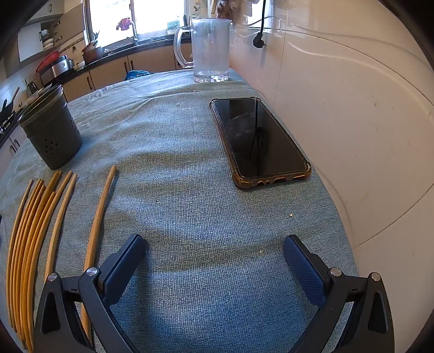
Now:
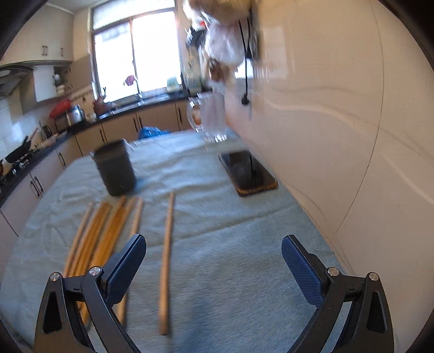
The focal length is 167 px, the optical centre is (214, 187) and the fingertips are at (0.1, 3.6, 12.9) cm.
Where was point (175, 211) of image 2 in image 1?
[108, 208]
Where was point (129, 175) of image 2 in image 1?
[68, 138]
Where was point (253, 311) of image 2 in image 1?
out of view
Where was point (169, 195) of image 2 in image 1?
[109, 172]
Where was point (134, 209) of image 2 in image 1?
[62, 196]
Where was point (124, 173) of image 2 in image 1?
[59, 136]
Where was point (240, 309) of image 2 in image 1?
out of view
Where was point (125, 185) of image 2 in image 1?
[58, 154]
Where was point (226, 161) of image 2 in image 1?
[220, 113]
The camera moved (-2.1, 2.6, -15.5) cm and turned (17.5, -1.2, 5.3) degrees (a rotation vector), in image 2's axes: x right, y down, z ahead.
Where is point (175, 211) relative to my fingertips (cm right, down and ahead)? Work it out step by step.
Match in image 1: (108, 208)
Lens distortion: too large to triangulate
Estimated depth ≈ 27.0 cm
Right of the camera = (x - centre x) × depth / focal length = (175 - 214) × 27.0 / 167 = -6.3 cm
Down from the camera = (y - centre y) × depth / focal length = (211 - 187) × 27.0 / 167 = 3.9 cm
Offset = (right, down, depth) - fingertips = (-6.3, 3.9, 27.0) - (0.1, 3.6, 12.9) = (-6.4, 0.3, 14.1) cm
Would closing now pinch that exact spot? no
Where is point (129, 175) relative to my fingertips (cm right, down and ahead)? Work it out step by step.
Match in image 1: (68, 138)
Lens distortion: too large to triangulate
Estimated depth ≈ 31.8 cm
Right of the camera ≈ -17.8 cm
Down from the camera ≈ -2.5 cm
Offset = (right, down, depth) - fingertips = (-17.8, -2.5, 31.8) - (0.1, 3.6, 12.9) = (-17.9, -6.1, 18.9) cm
Would closing now pinch that exact spot? no
